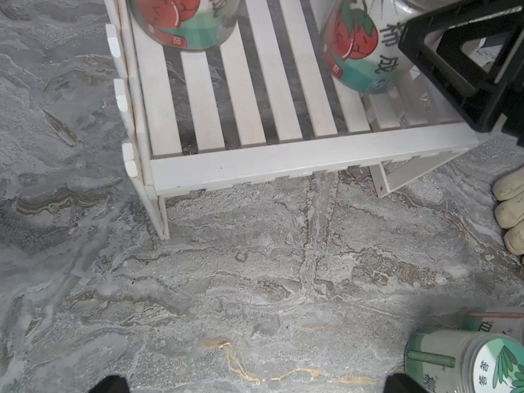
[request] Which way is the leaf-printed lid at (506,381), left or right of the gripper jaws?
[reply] Right
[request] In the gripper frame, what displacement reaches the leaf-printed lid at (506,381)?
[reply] Right 23.3 centimetres, down 14.5 centimetres and forward 11.2 centimetres
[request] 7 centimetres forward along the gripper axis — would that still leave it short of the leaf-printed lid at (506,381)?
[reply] Yes
